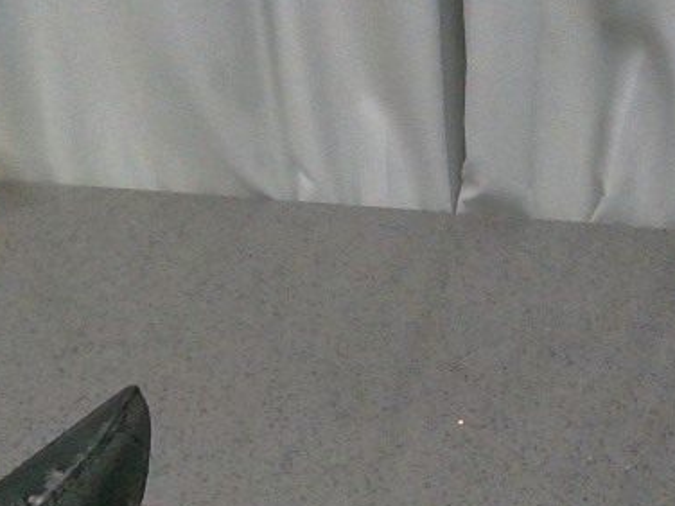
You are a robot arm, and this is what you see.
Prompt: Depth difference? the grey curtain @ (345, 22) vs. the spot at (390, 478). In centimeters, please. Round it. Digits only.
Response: 21

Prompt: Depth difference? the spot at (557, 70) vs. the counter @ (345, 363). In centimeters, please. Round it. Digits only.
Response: 13

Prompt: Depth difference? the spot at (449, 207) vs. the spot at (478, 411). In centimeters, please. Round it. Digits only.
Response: 24

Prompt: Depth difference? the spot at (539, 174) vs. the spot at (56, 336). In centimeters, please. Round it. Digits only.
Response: 15

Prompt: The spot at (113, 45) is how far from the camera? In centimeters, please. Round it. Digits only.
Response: 67

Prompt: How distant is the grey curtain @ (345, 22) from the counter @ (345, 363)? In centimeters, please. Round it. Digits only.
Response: 30

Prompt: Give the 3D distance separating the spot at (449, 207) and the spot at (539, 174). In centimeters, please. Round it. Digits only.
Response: 9

